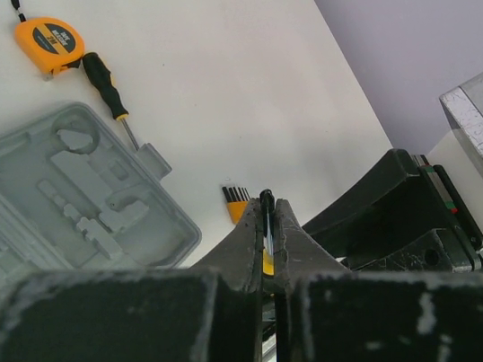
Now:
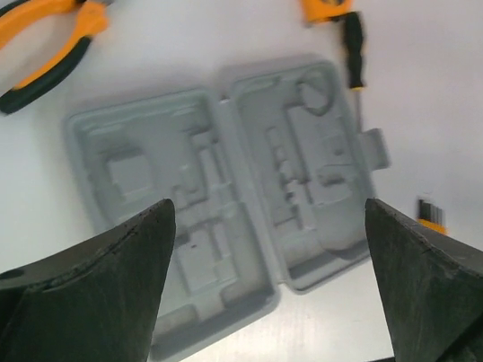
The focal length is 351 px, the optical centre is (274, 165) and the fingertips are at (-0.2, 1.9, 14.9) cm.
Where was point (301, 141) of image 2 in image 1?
[76, 181]
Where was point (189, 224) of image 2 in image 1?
out of view
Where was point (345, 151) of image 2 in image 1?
[130, 173]
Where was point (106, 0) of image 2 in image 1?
out of view
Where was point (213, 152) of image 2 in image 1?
out of view
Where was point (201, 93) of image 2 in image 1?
out of view
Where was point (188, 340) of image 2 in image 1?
out of view
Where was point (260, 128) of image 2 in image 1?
[29, 184]
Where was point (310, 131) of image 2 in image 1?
[83, 169]
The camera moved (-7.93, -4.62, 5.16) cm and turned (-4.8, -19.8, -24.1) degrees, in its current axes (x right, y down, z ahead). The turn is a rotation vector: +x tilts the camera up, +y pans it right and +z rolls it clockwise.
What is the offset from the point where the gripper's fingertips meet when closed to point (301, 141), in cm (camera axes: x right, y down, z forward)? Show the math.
In image 1: (76, 181)
Lens distortion: small
Without the rotation = (76, 181) rotated by (4.8, 19.8, 24.1) degrees = (226, 102)
Shift in x = 226 - 301 = -75 px
Pixels from centre = 226 - 274 = -48 px
Depth = (focal length * move right - pixels from centre * move ahead) / shift = (351 * (-7.93) - (-48) * 5.16) / (-75) = (-2783.43 - (-247.68)) / (-75) = -2535.75 / (-75) = 33.8 cm
Right of the camera = (x - centre x) * depth / focal length = (301 - 274) * 33.8 / 351 = 2.6 cm
Down from the camera = (y - centre y) * depth / focal length = (141 - 165) * 33.8 / 351 = -2.3 cm
From the fingertips = (right, down, depth) - fingertips = (2.6, -2.3, 33.8) - (-0.2, 1.9, 14.9) = (2.8, -4.2, 18.9) cm
Between the fingers? no
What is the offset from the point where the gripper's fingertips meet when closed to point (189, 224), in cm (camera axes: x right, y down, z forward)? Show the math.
In image 1: out of view, so can't triangulate
Depth by eye: about 28.4 cm
Right of the camera = (x - centre x) * depth / focal length = (189 - 274) * 28.4 / 351 = -6.9 cm
Down from the camera = (y - centre y) * depth / focal length = (224 - 165) * 28.4 / 351 = 4.8 cm
From the fingertips = (right, down, depth) - fingertips = (-6.9, 4.8, 28.4) - (-0.2, 1.9, 14.9) = (-6.7, 2.9, 13.5) cm
Between the fingers? no
